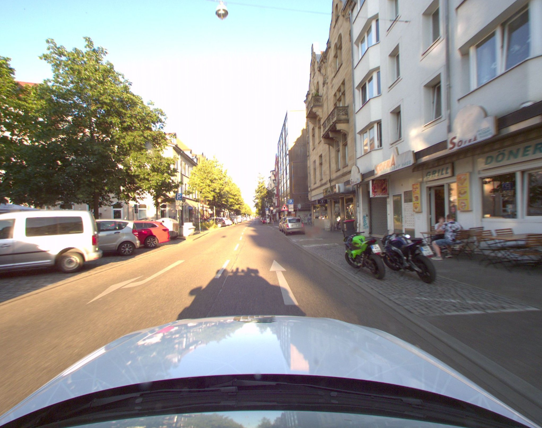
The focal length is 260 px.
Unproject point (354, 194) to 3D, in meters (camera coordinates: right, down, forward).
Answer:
(5.76, -1.36, 18.73)

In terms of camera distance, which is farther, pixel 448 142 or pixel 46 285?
pixel 448 142

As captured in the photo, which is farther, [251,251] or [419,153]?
[251,251]

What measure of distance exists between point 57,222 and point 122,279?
2.72m

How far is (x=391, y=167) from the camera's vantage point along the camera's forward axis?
11337 mm

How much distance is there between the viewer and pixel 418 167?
11.1m

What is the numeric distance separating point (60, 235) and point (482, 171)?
12704mm

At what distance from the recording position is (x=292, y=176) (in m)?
52.5

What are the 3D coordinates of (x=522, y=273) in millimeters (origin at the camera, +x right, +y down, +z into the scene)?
(5506, 1292, 6116)

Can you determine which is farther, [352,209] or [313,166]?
[313,166]

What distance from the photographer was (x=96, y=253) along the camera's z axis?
7430 mm

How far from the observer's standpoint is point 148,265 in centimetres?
835

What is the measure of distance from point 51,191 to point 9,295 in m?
9.56

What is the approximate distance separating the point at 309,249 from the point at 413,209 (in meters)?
4.84

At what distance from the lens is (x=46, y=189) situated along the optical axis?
1198cm

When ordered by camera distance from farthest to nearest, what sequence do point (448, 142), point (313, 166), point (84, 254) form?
point (313, 166)
point (448, 142)
point (84, 254)

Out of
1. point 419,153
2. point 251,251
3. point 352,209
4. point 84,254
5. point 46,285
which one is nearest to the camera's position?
point 46,285

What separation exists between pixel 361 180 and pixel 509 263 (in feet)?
27.4

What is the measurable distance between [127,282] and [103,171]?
10023 mm

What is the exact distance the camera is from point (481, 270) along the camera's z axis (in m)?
6.64

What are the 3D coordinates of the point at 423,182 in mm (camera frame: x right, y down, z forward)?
(6224, -1260, 11189)

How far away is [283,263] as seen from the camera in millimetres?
8816

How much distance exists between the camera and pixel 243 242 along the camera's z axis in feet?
53.2
